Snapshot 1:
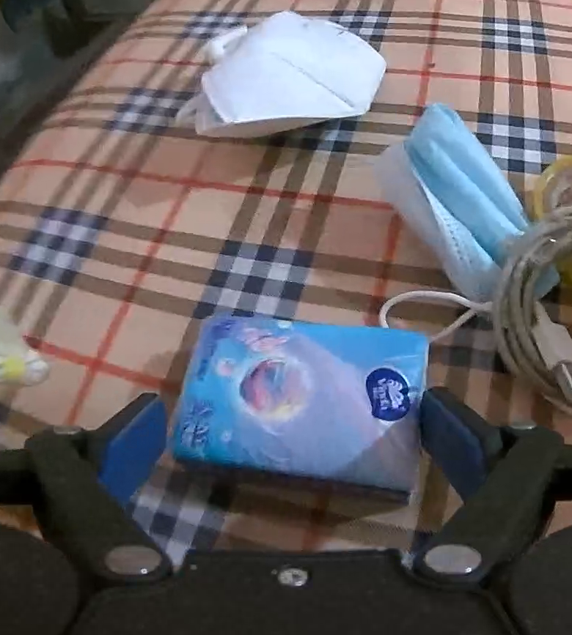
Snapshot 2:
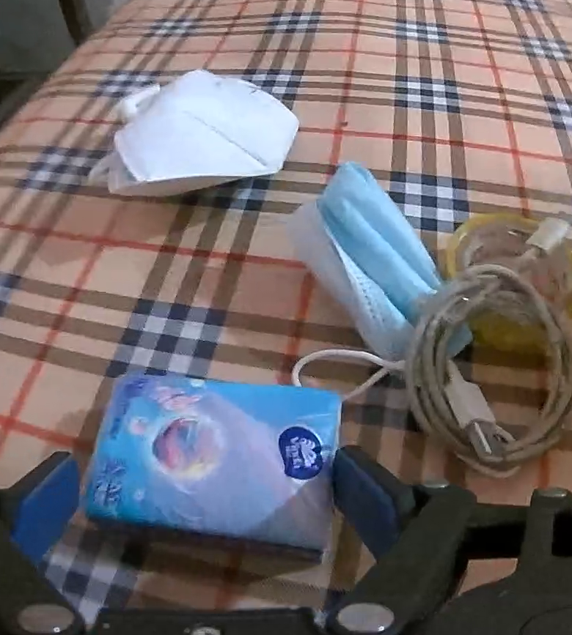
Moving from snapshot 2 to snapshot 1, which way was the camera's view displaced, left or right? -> left
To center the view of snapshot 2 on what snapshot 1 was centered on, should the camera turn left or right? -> left
